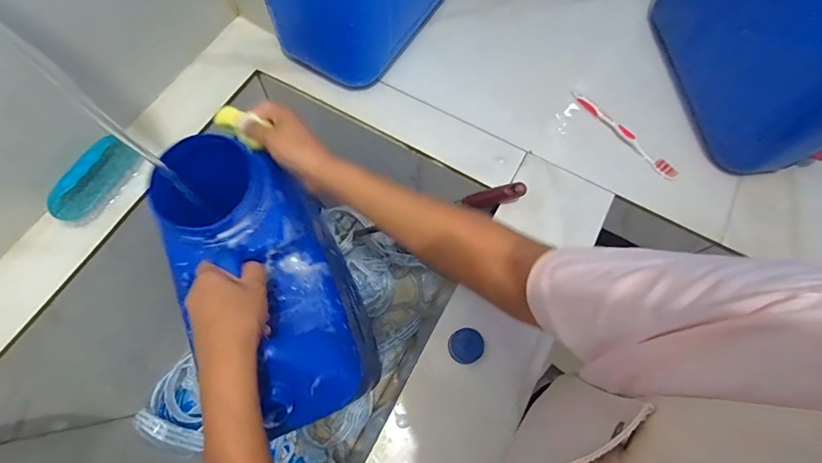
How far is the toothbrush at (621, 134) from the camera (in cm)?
57.7
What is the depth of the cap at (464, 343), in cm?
46.2
